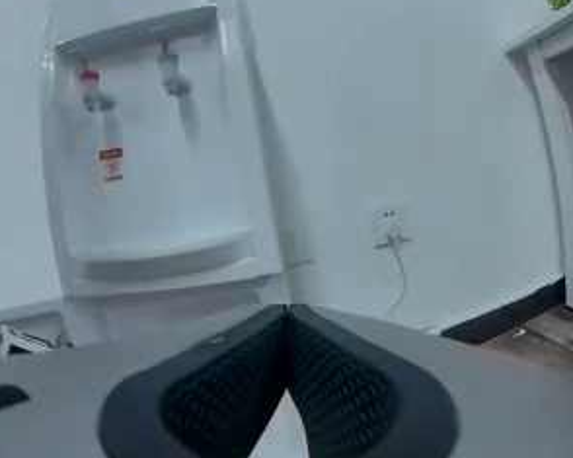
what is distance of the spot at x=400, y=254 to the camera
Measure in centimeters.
64.9 cm
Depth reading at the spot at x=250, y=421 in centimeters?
9.7 cm
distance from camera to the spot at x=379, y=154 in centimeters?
61.7 cm
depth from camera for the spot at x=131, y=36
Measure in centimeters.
31.6 cm
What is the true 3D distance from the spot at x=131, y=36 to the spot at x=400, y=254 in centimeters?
65.7 cm
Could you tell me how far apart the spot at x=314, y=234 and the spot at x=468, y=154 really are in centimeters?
42.2 cm
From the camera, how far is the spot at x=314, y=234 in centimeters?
63.4 cm
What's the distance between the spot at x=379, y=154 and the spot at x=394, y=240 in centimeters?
19.5 cm
